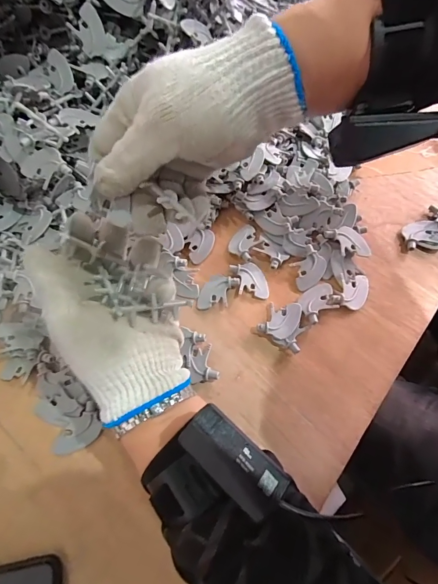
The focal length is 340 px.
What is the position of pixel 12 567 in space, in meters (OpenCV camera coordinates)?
(-0.152, 0.203, 0.250)

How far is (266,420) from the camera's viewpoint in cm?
30.5

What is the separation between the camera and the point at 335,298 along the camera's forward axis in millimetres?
343

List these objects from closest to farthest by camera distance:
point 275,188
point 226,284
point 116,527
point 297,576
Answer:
1. point 297,576
2. point 116,527
3. point 226,284
4. point 275,188

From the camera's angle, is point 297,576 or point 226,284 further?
point 226,284

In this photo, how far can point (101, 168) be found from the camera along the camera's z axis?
0.224 m

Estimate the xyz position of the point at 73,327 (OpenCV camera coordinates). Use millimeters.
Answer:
(-102, 25, 238)

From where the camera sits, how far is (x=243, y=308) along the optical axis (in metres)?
0.349

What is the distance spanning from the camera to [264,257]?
37.0cm

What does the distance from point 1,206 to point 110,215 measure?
0.218m

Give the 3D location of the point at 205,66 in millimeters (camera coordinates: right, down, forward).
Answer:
(-8, -128, 193)

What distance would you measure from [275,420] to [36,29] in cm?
50.9

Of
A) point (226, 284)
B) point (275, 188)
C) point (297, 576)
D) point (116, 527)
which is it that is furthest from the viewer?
point (275, 188)

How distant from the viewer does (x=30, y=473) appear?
0.936 feet

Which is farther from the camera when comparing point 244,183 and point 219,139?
point 244,183

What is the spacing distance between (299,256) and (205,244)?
0.341 feet

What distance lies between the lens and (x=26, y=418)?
0.996ft

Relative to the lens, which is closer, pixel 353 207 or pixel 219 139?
pixel 219 139

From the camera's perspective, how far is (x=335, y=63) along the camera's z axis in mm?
206

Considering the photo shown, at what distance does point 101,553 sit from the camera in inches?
10.46

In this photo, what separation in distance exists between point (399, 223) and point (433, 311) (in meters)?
0.110

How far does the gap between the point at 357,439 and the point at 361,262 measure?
0.587 ft

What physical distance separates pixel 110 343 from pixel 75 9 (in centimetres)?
35.3
